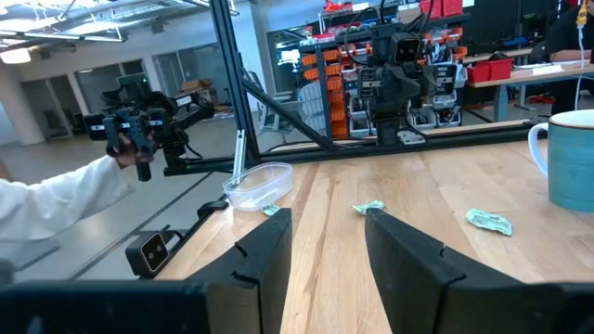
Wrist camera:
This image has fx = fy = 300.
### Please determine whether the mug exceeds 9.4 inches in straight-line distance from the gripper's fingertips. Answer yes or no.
Yes

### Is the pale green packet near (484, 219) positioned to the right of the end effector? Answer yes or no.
Yes

